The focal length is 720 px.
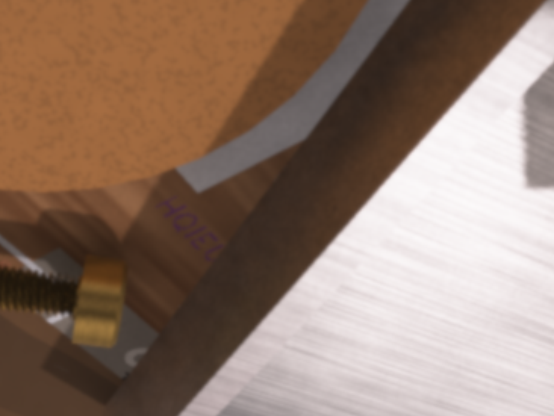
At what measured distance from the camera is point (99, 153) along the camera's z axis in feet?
0.347

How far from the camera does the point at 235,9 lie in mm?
92

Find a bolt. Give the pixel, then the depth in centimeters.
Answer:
[37,292], 11.8 centimeters

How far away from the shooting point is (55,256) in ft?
0.413

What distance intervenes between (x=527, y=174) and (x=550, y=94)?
0.58 inches

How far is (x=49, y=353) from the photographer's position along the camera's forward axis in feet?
0.478

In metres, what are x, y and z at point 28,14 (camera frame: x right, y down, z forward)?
(-0.032, -0.025, 0.090)

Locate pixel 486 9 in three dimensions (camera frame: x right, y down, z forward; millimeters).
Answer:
(22, -21, 81)

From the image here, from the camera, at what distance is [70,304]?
11.9 cm

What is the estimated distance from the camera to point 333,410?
0.519 ft

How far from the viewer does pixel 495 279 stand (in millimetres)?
132

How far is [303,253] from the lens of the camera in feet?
0.325
